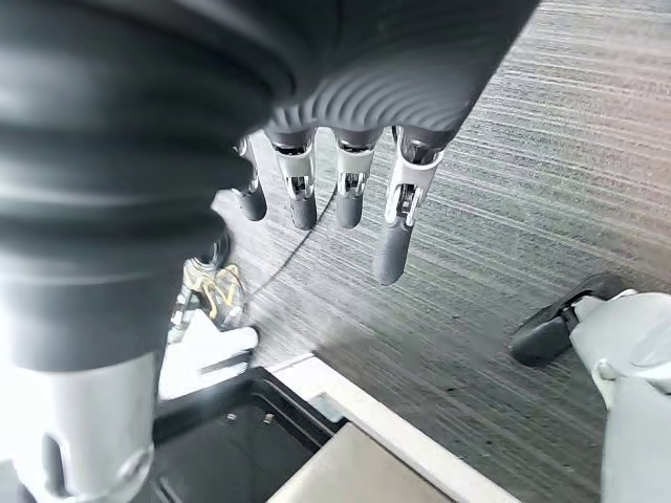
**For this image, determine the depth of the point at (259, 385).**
60.2 cm

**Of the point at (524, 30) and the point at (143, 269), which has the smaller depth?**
the point at (143, 269)

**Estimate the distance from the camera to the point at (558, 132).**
55.4 cm

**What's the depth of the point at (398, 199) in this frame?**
13.1 cm

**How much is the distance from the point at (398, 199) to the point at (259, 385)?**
54.6 cm

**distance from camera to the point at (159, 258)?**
5.8 cm

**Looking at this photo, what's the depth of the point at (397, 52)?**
6.2 cm

